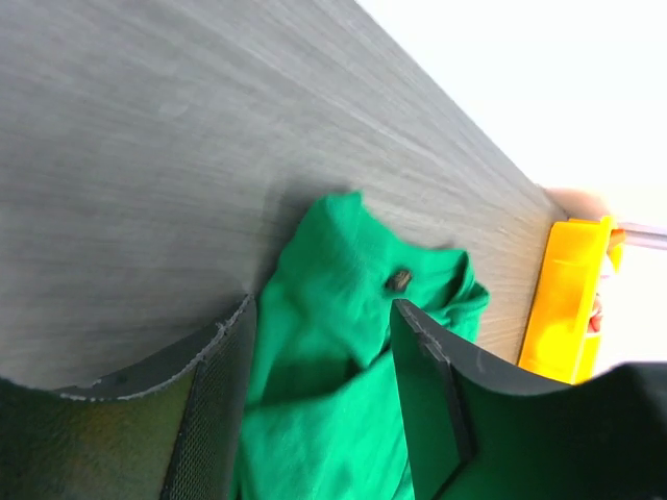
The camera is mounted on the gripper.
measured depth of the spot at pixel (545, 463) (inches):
2.0
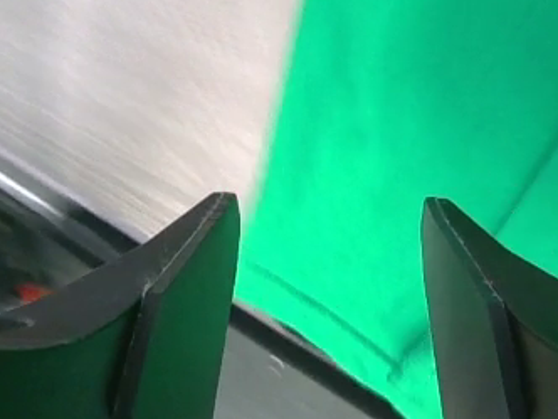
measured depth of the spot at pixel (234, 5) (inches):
8.7
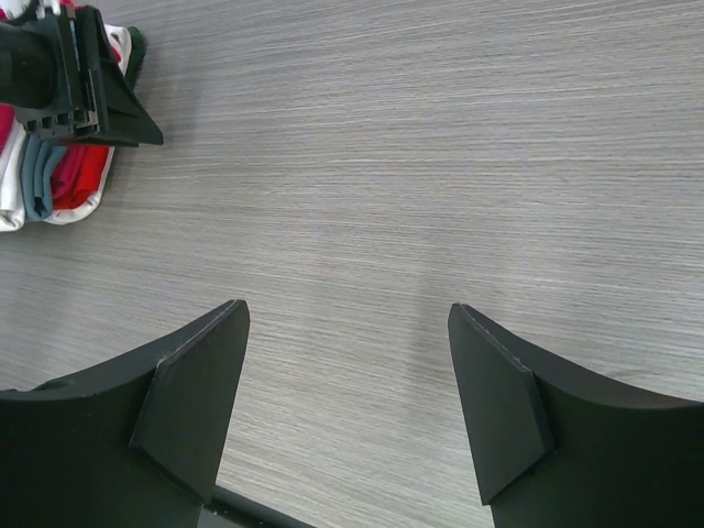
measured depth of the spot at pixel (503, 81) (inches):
12.5
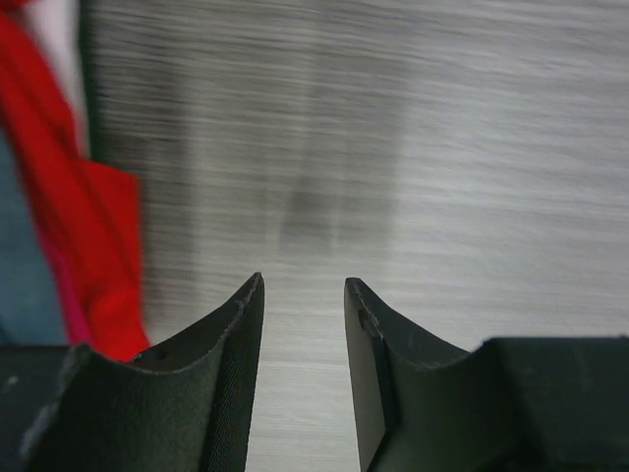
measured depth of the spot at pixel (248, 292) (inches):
4.9
